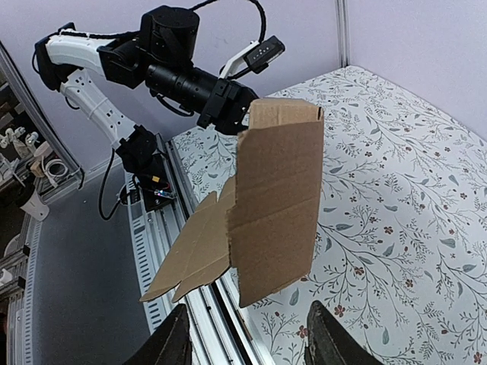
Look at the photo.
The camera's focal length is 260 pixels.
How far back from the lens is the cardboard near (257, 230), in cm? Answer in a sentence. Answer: The estimated depth of the cardboard from the camera is 10.6 cm.
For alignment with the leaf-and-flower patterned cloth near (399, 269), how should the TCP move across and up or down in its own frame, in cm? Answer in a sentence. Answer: The gripper should go 25.2 cm to the right and 19.2 cm down.
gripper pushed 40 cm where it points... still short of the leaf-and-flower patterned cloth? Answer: no
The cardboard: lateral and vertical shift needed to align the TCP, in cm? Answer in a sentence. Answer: The planar move that aligns the end effector with the cardboard is 0.4 cm to the right and 2.4 cm up.
